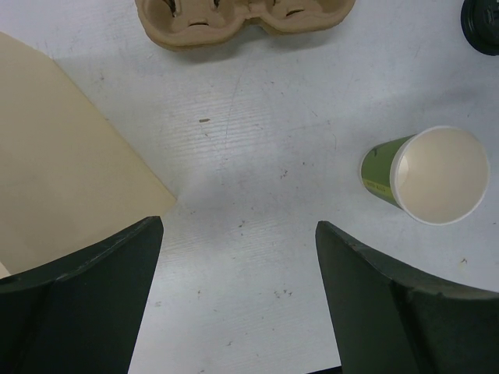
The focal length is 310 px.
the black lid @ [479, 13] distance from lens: 35 cm
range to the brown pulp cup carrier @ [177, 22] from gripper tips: 27 cm
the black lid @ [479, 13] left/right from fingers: right by 26 cm
